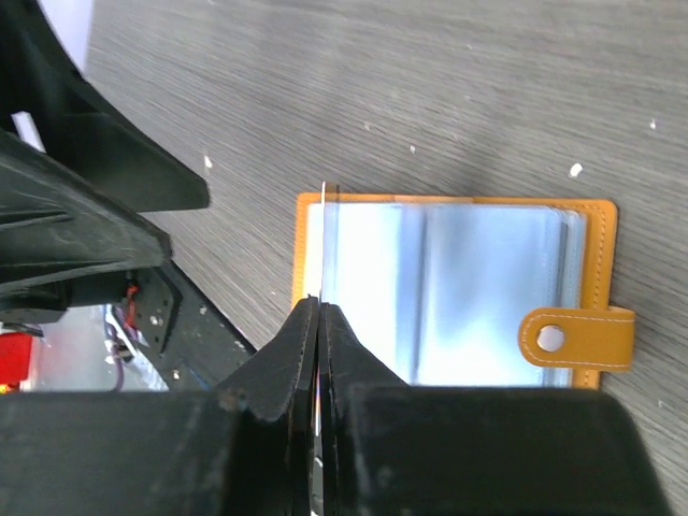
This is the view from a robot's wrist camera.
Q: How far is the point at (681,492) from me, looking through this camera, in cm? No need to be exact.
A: 17 centimeters
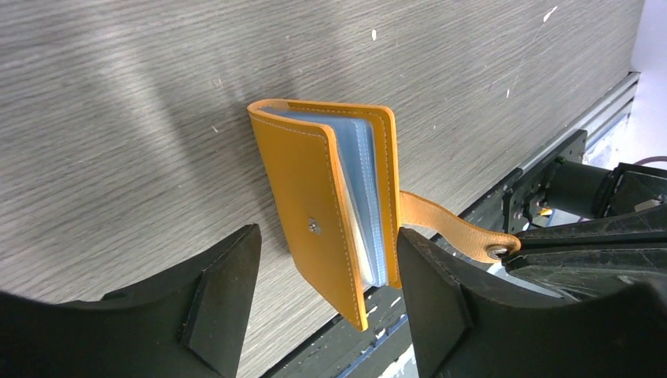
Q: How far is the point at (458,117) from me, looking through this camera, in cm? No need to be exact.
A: 29 centimeters
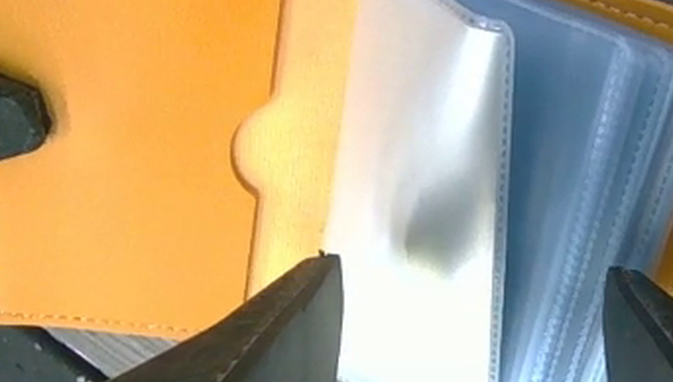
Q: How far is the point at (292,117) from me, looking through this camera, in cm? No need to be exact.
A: 18 centimeters
